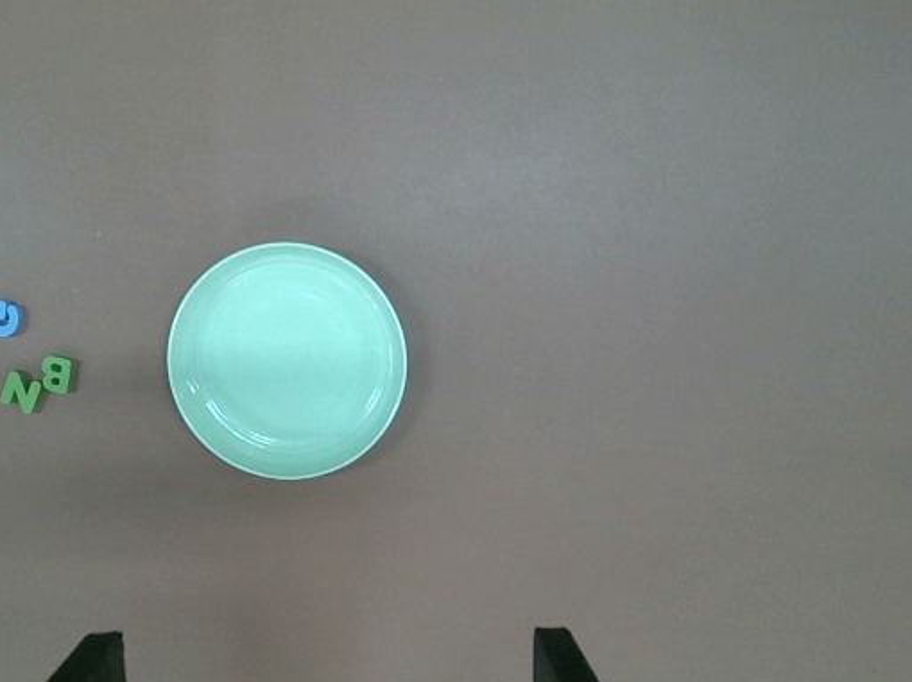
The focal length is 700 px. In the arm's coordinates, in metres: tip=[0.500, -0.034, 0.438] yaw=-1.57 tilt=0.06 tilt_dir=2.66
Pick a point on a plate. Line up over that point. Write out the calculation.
Plate: pixel (285, 342)
Where the gripper would land: (372, 372)
Offset right in the picture: about -0.074 m
Offset up in the picture: about 0.025 m
Picture right, in the arm's axes = (cos(yaw), sin(yaw)) = (cos(-1.57), sin(-1.57)) = (0.001, -1.000)
Picture up, in the arm's axes = (-sin(yaw), cos(yaw)) = (1.000, 0.001)
Move = offset right * picture right + offset up * picture up = -0.074 * (0.001, -1.000) + 0.025 * (1.000, 0.001) = (0.025, 0.074) m
Goal = tip + move = (0.500, -0.034) + (0.025, 0.074) = (0.525, 0.040) m
Distance to move = sqrt(0.025^2 + 0.074^2) = 0.078 m
Already lined up (within 0.02 m)? 0.078 >= 0.02, so no
